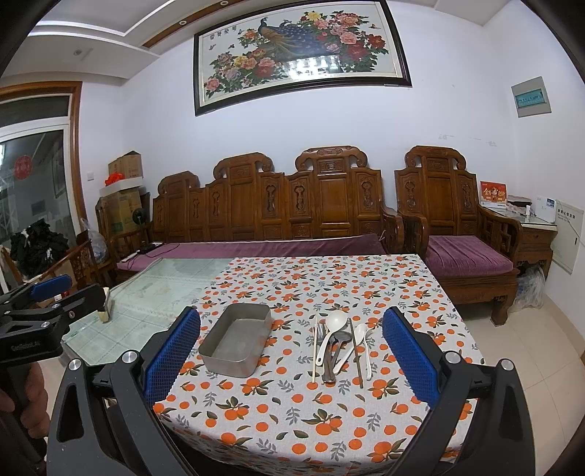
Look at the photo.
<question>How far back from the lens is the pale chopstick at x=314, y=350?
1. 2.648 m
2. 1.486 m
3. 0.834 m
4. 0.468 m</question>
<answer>4.</answer>
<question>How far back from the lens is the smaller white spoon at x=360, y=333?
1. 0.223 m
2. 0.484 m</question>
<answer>2.</answer>
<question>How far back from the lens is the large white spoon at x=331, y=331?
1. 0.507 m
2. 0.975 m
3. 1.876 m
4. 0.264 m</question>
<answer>1.</answer>
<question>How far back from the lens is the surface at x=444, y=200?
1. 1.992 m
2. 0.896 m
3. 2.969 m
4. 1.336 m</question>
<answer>4.</answer>
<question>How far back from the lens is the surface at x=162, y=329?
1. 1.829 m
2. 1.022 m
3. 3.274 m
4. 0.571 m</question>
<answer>4.</answer>
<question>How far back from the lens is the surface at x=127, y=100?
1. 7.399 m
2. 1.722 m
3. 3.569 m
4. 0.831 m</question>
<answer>2.</answer>
